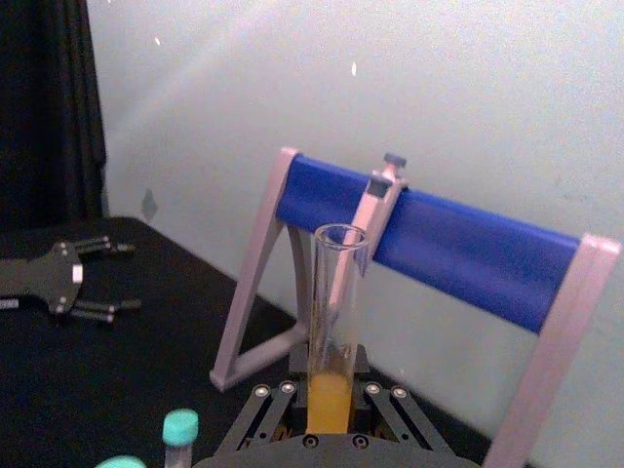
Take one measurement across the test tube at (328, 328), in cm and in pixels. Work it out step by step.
Actual size: about 1.6 cm
Endpoints: (310, 327), (357, 330)
Size in pixels = sqrt((357 - 310)^2 + (330 - 327)^2) = 47 px
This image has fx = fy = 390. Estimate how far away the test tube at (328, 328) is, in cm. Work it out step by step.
Distance = focal length * actual size / size in pixels = 390 * 1.6 / 47 = 13.3 cm
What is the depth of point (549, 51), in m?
0.32
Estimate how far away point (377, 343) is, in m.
0.50
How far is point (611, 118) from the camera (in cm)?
30.6
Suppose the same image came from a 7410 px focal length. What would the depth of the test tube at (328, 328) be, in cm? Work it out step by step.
Distance = focal length * actual size / size in pixels = 7410 * 1.6 / 47 = 252.3 cm
